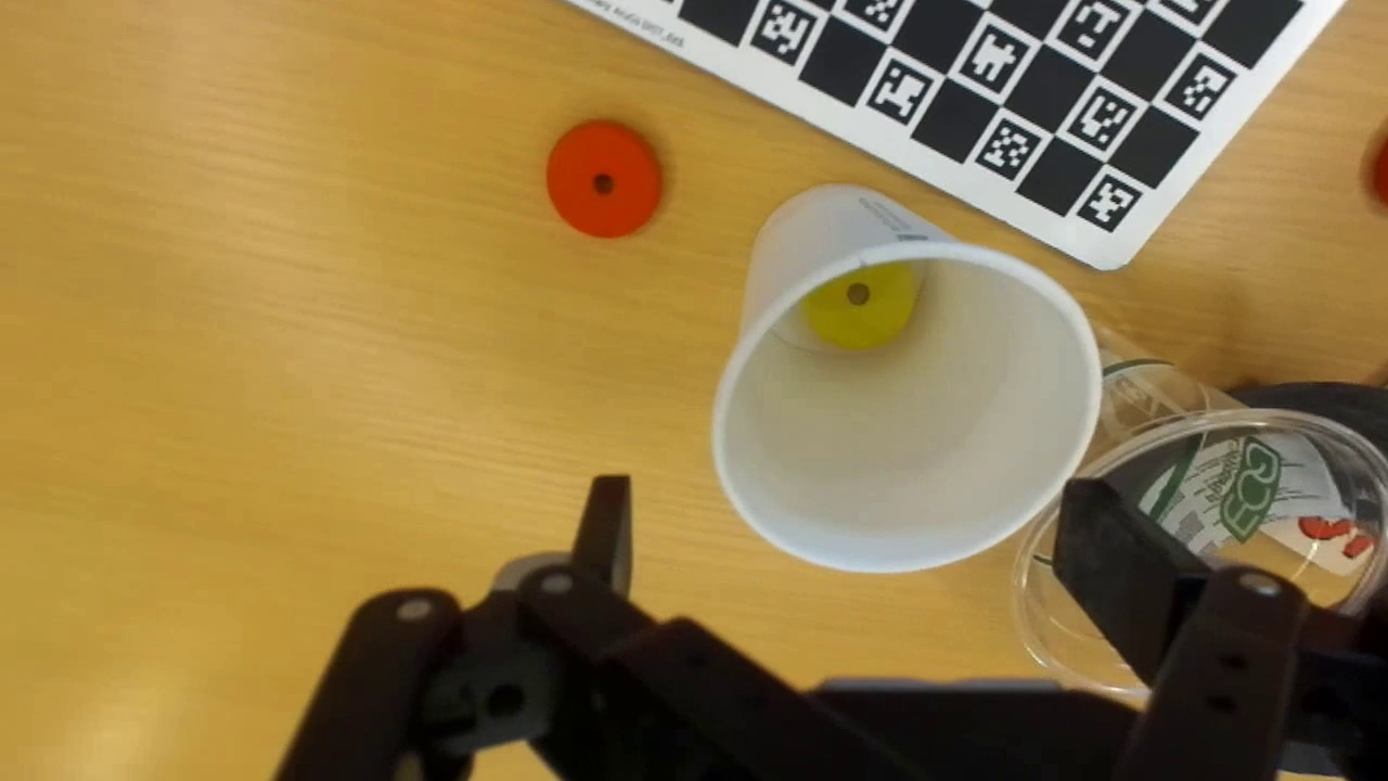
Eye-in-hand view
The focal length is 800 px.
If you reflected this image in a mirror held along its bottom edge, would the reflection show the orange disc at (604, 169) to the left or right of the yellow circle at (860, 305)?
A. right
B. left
B
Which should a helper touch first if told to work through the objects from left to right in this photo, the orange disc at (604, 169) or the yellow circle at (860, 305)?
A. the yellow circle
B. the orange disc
B
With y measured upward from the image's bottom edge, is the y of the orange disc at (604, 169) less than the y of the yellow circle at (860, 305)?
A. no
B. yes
A
